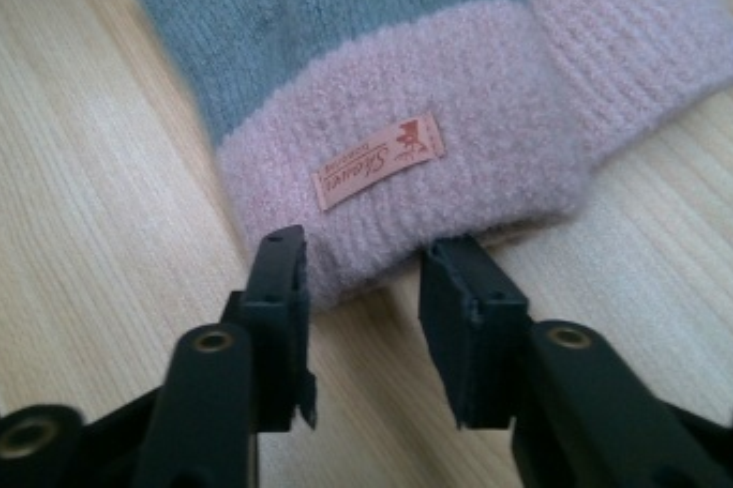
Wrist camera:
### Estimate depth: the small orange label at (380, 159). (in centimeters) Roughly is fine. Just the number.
11

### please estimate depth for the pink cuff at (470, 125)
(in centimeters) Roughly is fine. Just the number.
11

